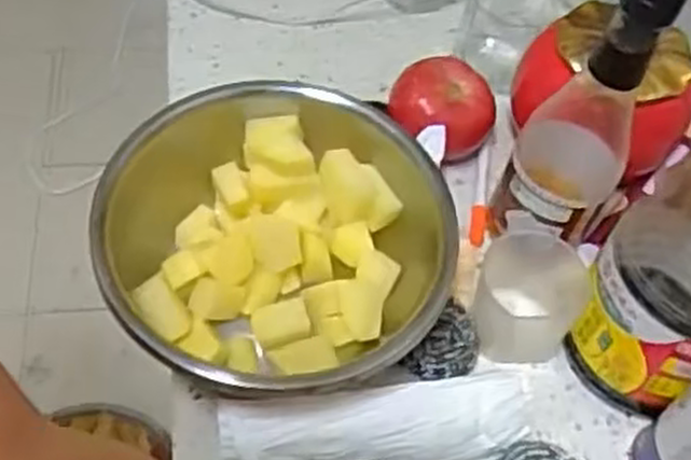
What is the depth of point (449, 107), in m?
0.61
